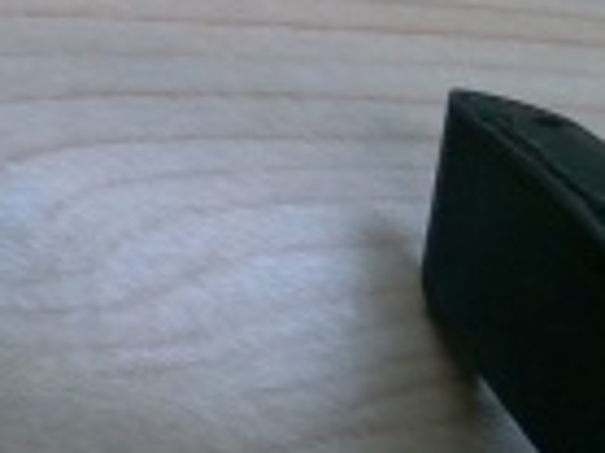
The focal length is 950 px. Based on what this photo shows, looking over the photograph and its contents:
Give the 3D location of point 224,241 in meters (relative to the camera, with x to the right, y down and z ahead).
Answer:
(-0.009, 0.002, 0.110)

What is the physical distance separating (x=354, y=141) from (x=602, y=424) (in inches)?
2.01

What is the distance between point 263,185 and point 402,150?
0.018 metres

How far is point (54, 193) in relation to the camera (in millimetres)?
108

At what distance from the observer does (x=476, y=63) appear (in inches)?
5.05

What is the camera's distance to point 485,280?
0.294 ft

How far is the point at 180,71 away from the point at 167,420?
43 mm

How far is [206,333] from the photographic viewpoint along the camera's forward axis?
106 millimetres

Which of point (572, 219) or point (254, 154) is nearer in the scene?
point (572, 219)

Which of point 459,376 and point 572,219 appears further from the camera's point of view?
point 459,376

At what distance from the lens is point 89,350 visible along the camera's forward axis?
10.2 centimetres

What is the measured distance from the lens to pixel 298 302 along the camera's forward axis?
11.0cm

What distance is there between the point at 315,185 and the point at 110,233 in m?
0.025

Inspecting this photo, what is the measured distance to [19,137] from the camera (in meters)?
0.110

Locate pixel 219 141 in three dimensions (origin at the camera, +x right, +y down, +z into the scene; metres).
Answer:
(-0.010, -0.010, 0.116)

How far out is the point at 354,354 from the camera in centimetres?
10.9

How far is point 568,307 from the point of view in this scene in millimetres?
79

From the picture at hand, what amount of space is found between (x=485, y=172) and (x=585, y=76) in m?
0.049

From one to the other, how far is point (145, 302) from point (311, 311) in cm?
1.8

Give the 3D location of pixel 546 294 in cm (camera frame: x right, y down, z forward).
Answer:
(1.8, 0.5, 8.2)
